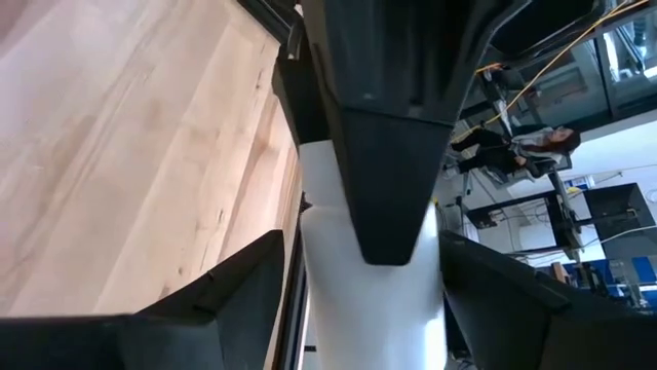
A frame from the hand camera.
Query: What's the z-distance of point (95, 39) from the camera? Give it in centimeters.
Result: The depth is 30.5cm.
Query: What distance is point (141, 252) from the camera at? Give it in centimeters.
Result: 28.4cm from the camera.
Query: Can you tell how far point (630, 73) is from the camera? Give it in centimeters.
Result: About 331.7cm from the camera.
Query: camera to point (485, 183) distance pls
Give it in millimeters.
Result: Point (485, 183) sits about 3424mm away.
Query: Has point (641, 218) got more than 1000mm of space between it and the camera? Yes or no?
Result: yes
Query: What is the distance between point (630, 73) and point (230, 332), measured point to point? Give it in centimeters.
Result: Around 456.8cm, point to point.
